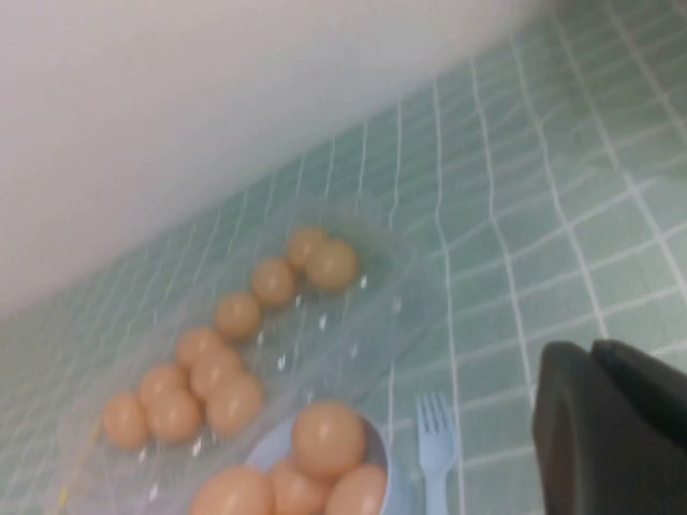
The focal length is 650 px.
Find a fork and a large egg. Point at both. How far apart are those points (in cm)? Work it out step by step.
Fork: pixel (437, 439), depth ~ 38.6 cm
Large egg: pixel (359, 494), depth ~ 34.0 cm
Difference in the image plane ~ 5.1 cm
Depth difference = 38.6 - 34.0 = 4.6 cm
Total distance = sqrt(difference in the image plane**2 + depth difference**2) = sqrt(5.1**2 + 4.6**2) = 6.9 cm
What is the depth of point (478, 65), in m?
0.71
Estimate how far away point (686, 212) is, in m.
0.39
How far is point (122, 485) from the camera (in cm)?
54.2
